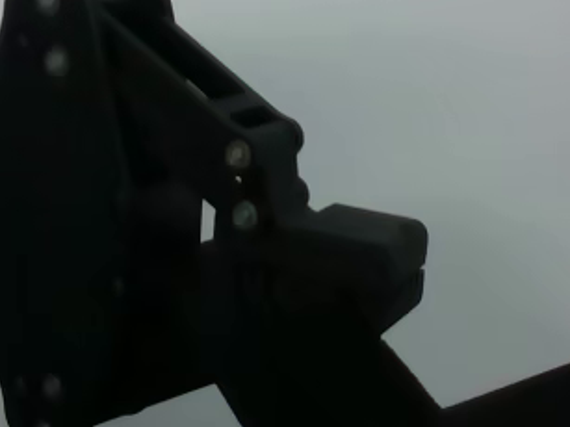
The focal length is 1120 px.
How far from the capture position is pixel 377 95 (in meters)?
0.46

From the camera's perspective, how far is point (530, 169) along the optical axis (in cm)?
43.9

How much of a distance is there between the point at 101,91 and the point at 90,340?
46mm

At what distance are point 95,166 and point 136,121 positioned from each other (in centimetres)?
1.1

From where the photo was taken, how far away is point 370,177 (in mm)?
432

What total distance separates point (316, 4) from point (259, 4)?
2.5 cm

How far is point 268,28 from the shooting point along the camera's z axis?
0.47m

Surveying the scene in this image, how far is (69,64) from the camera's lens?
0.658ft

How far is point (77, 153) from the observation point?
0.664 feet

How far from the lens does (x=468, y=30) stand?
47.8 centimetres

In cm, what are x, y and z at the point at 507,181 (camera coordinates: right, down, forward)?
(8.7, -1.3, 43.6)

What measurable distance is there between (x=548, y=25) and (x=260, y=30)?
0.12 m

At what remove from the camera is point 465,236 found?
16.52 inches

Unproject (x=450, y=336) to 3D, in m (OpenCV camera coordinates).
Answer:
(0.058, 0.044, 0.396)

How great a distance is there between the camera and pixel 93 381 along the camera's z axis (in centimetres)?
20.9

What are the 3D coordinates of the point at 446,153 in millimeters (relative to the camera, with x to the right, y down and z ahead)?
(64, -24, 441)
